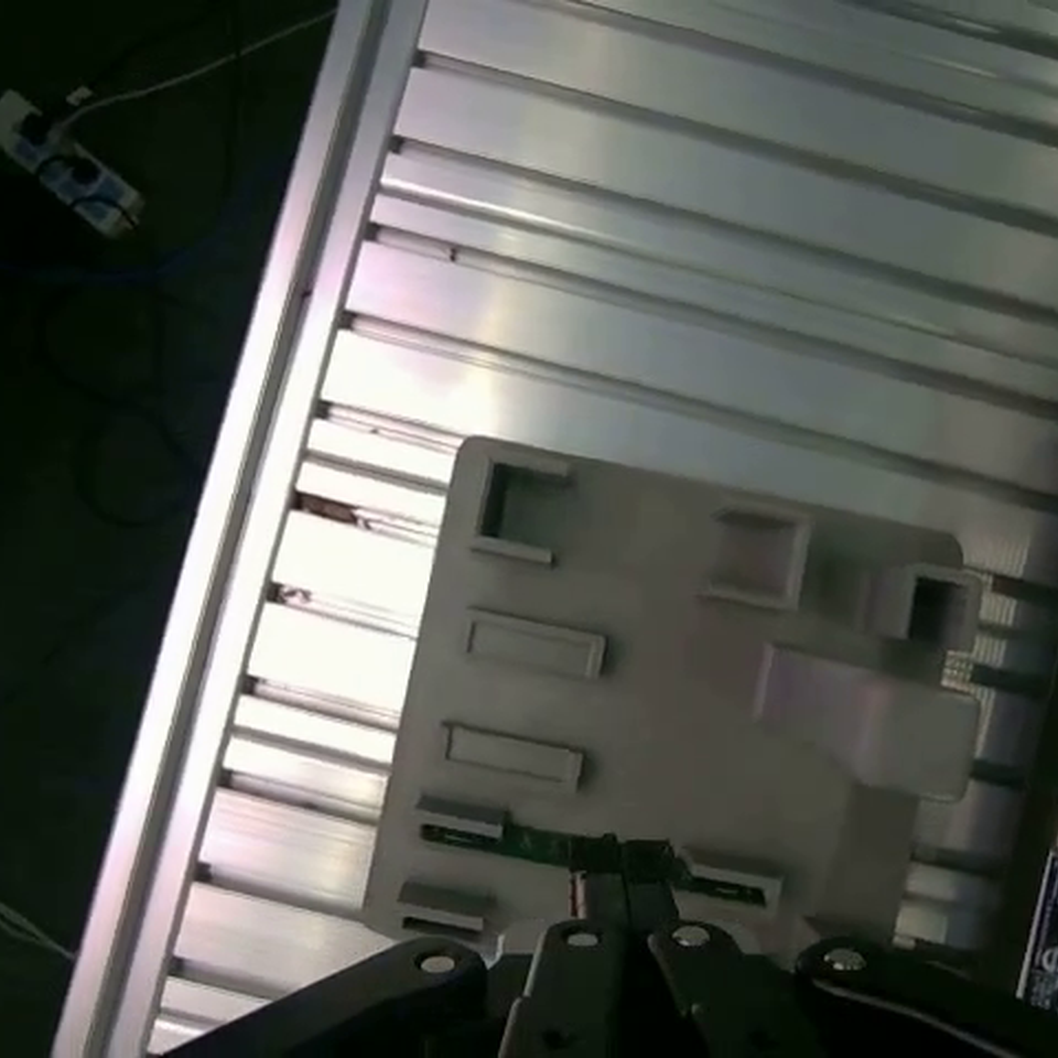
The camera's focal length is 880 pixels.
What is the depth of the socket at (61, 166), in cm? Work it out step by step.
Actual span ≈ 7.1 cm
Opposite edges: (44, 187), (78, 146)
Span in pixels = sqrt((78 - 44)^2 + (187 - 146)^2) = 53 px
Distance = focal length * actual span / span in pixels = 880 * 7.1 / 53 = 117.9 cm
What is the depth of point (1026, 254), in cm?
37.7
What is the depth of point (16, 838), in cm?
115.6
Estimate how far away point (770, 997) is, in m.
0.10
